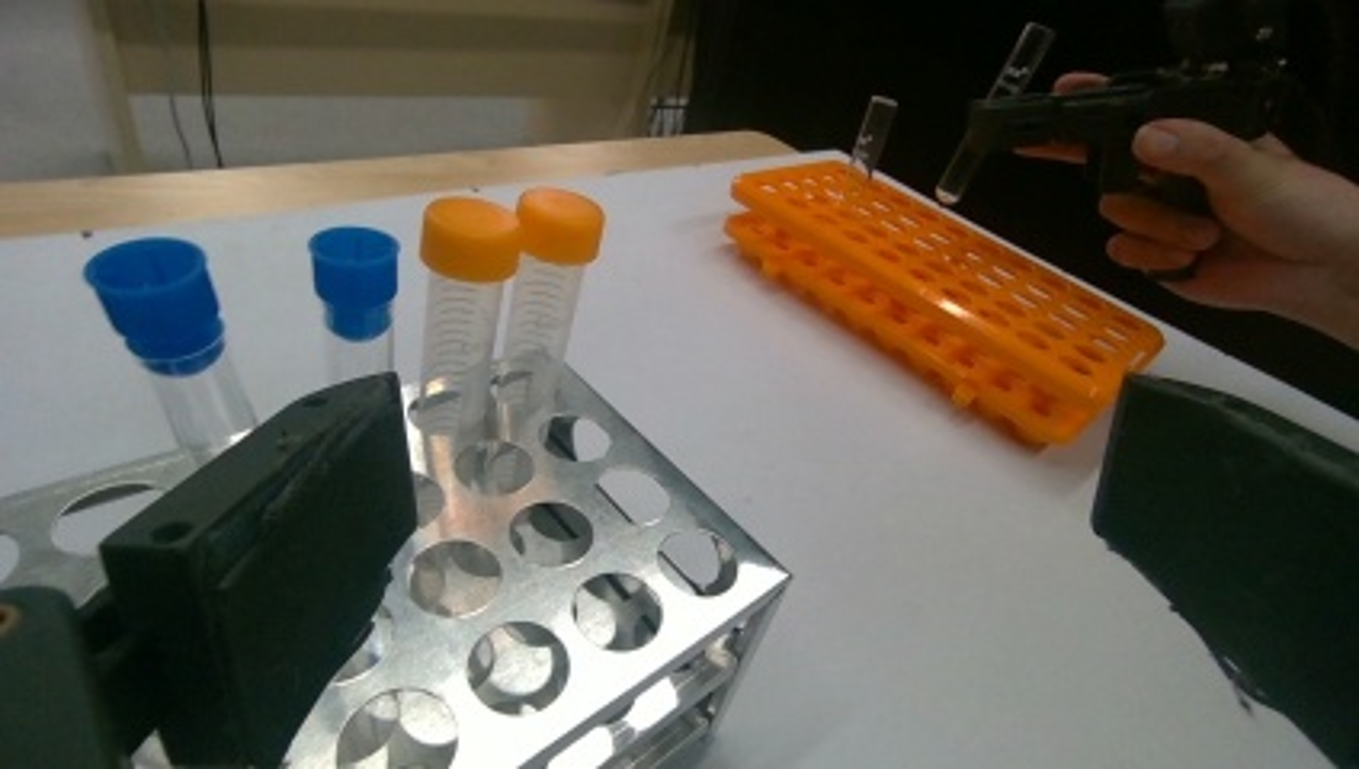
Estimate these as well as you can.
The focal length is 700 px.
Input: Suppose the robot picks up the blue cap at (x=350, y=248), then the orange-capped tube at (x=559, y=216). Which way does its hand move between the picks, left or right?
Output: Right.
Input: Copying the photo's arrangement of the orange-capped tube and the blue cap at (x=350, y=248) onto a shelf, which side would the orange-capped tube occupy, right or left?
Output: Right.
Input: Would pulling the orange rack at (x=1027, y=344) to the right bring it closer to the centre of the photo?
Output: No.
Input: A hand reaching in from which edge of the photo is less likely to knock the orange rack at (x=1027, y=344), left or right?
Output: Left.
